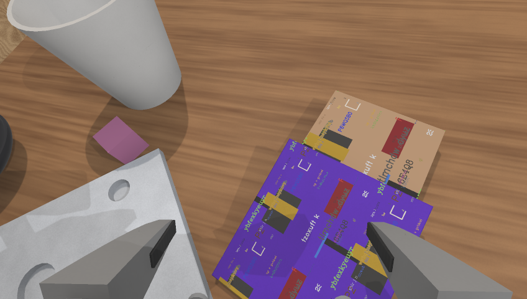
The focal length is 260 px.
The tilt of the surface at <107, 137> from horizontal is 0 deg.
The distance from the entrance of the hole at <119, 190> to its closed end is 6 mm.
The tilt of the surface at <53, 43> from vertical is 8 deg.
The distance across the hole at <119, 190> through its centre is 16 mm.
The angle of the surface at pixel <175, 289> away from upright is 90 deg.
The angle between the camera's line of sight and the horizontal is 61 deg.
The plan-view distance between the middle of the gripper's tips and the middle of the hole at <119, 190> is 120 mm.
